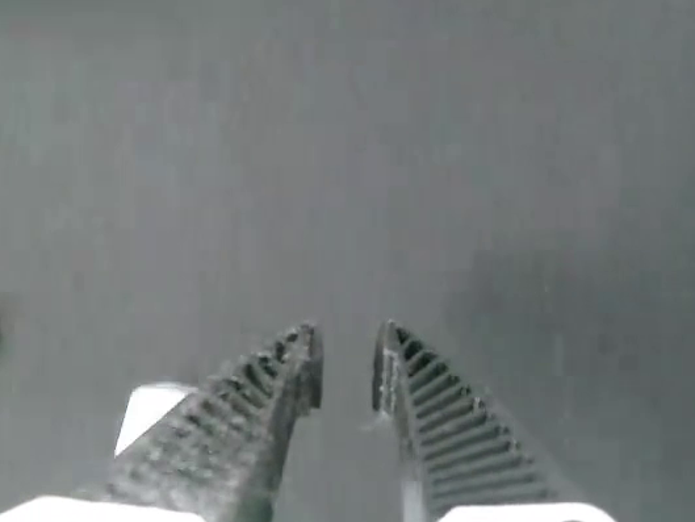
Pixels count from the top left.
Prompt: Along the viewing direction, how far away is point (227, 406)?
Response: 9.8 centimeters

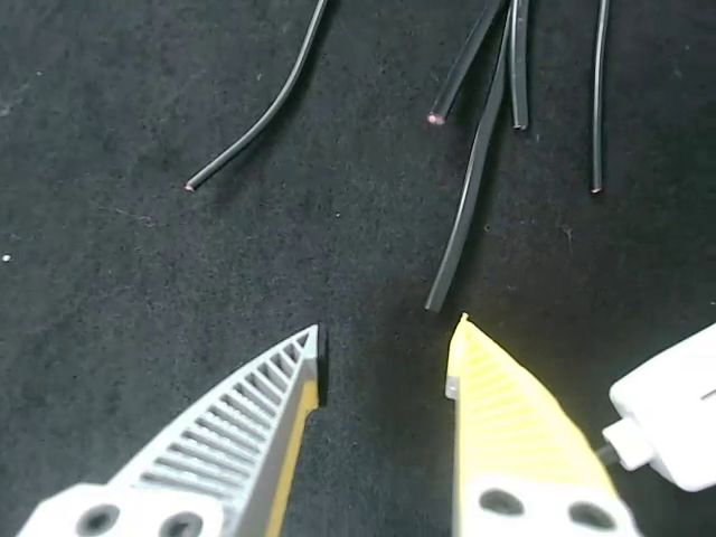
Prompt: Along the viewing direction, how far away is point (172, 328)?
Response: 16.1 centimeters

